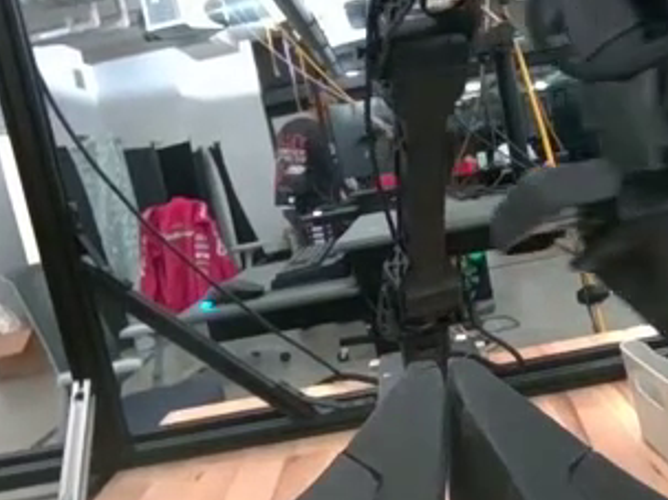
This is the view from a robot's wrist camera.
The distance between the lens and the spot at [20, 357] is 197.9 inches.
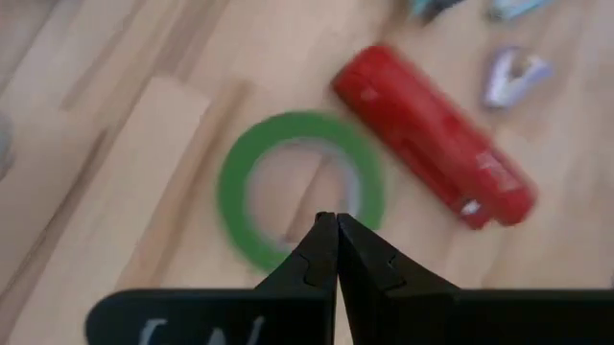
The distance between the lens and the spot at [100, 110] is 8.2 inches.
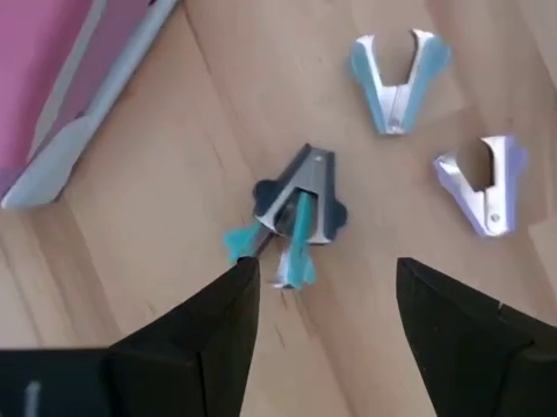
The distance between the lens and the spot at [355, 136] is 8.7 inches.
